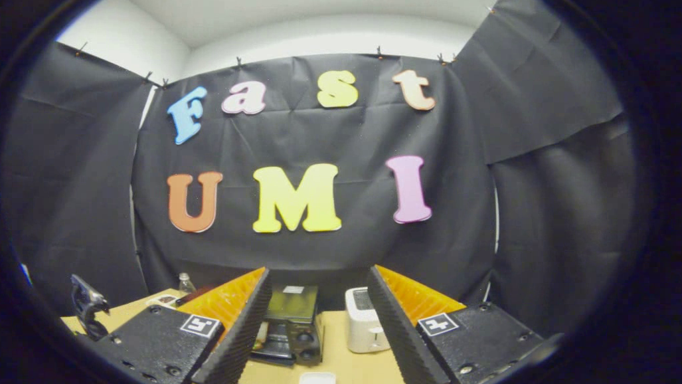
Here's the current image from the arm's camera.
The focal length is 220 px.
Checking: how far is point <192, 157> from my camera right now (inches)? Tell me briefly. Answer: The camera is separated from point <192, 157> by 33.2 inches.
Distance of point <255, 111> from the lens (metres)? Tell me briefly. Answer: Point <255, 111> sits 0.917 metres from the camera.
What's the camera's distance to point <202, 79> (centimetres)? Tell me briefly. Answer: From where the picture was taken, point <202, 79> is about 89.8 centimetres away.
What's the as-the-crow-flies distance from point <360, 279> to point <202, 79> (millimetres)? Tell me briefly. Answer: The actual distance between point <360, 279> and point <202, 79> is close to 1469 millimetres.
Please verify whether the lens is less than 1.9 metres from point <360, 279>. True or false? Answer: true
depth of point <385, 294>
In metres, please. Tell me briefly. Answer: Point <385, 294> appears at a camera distance of 0.107 metres.
